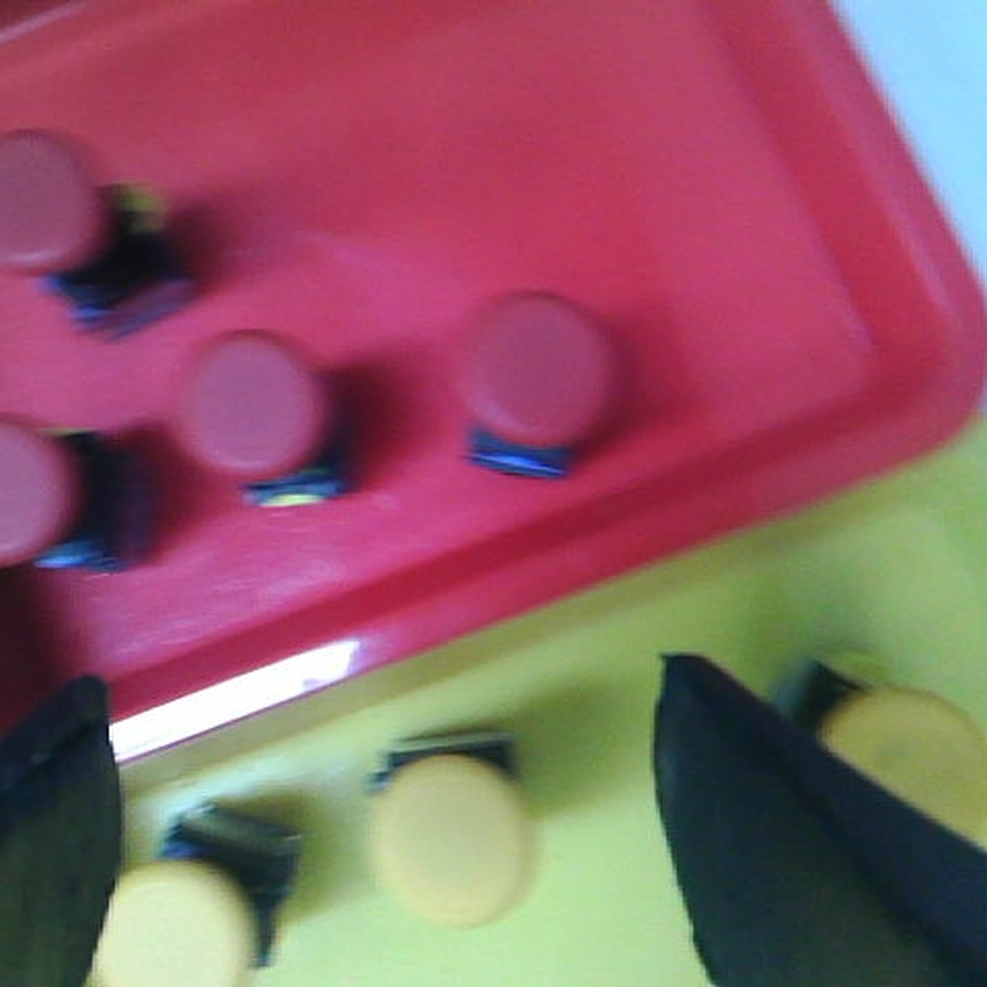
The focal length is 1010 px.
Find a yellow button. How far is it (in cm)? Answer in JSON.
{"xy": [449, 827], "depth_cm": 23.2}
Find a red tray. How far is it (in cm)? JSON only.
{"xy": [685, 165], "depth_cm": 32.2}
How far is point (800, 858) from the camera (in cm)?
8.1
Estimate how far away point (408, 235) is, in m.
0.326
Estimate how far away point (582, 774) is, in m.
0.303
